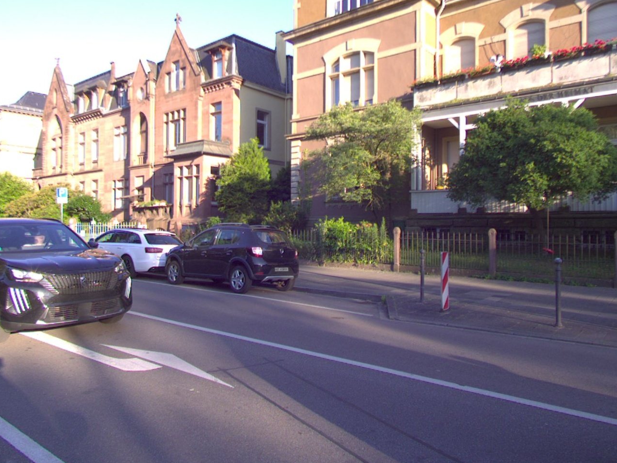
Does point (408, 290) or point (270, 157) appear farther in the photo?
point (270, 157)

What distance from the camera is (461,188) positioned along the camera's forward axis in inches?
585

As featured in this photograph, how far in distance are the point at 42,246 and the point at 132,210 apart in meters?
25.4

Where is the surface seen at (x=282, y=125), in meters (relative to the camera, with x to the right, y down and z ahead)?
(-1.82, -6.97, 32.15)

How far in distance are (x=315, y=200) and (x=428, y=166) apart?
6.77 metres

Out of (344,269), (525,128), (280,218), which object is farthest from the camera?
(280,218)

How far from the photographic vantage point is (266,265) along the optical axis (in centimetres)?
1086

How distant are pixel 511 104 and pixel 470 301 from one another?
23.4ft

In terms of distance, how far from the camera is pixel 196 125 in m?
30.2

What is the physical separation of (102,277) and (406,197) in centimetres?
1546

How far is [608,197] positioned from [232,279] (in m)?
10.7

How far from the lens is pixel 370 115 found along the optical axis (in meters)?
18.3

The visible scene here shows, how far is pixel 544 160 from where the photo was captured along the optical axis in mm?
12369

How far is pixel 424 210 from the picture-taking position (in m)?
18.9

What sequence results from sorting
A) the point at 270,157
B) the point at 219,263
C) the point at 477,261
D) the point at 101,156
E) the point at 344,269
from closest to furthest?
the point at 219,263 < the point at 477,261 < the point at 344,269 < the point at 270,157 < the point at 101,156

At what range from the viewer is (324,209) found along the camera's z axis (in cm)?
2271

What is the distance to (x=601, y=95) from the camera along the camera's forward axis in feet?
50.0

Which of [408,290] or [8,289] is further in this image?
[408,290]

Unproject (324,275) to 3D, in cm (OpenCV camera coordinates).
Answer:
(46, 130, 1474)

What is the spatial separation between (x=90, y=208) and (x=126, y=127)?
6.56m

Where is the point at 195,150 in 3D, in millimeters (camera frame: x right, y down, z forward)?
(-6513, -4512, 27222)

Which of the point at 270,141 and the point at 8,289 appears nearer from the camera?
the point at 8,289

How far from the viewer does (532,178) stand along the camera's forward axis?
12.1 metres
